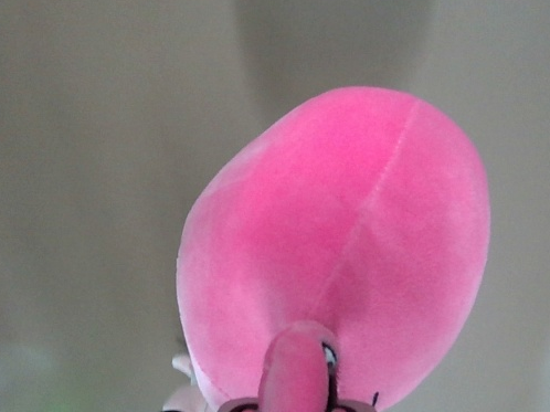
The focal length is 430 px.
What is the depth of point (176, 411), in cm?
12.0
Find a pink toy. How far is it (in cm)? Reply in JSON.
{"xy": [339, 235], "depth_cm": 15.1}
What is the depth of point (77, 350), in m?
0.606
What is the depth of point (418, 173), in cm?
15.7
